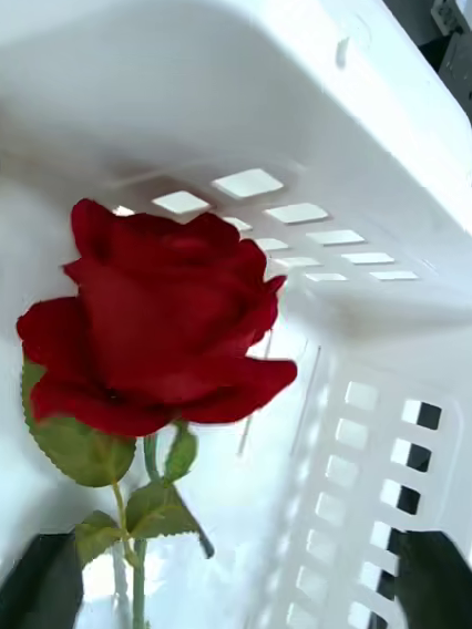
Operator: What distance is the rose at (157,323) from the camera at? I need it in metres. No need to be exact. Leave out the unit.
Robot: 0.14
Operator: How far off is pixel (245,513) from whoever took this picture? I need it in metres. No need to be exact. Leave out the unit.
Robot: 0.27
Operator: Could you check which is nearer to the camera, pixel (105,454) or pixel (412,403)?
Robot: pixel (105,454)
